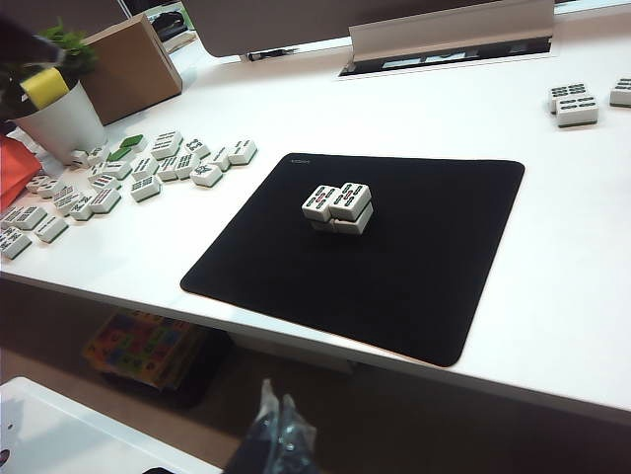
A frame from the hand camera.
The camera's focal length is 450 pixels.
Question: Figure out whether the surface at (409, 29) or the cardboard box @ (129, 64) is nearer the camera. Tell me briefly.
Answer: The surface at (409, 29), it seems.

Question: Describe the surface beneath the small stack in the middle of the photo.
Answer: It sits on a dark rectangular mat on a white table.

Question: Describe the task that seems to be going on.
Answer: Mahjong tiles are being stacked into a small pile.

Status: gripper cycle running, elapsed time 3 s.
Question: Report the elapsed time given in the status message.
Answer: 3 s

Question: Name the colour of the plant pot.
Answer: White

